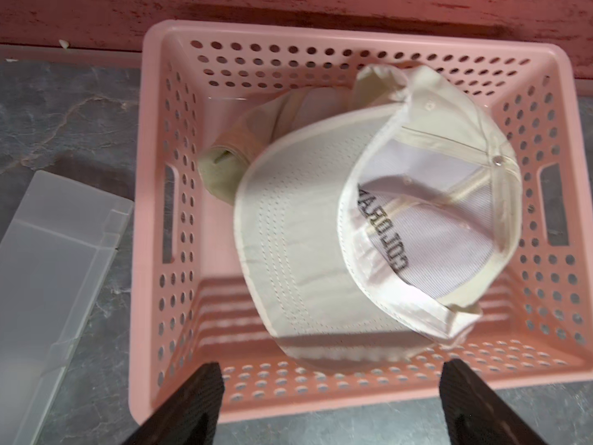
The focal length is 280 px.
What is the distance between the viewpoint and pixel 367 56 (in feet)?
0.74

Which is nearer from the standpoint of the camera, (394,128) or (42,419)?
(394,128)

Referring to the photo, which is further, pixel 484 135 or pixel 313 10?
pixel 313 10

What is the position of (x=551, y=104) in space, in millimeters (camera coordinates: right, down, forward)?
(227, -98, 219)

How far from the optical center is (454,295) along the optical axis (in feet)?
0.69

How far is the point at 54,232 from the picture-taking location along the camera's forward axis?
253mm

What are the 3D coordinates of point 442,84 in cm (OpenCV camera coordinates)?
(12.4, -10.9, 22.0)

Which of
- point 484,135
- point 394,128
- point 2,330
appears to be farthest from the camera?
point 2,330

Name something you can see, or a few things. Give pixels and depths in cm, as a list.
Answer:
- cream cap (324, 249): 21.3 cm
- translucent plastic box (23, 293): 24.9 cm
- pink basket (367, 400): 18.3 cm

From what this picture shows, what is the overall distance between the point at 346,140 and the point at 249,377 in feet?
0.59

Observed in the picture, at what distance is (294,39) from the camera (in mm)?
211

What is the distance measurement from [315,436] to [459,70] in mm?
344

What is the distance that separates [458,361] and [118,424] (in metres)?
0.29

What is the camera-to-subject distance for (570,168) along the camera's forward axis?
0.670ft

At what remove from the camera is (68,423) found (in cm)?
26.1

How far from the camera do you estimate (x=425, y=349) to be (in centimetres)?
21.5

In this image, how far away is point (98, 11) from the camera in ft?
0.88

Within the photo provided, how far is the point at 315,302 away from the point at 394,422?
14.9 cm
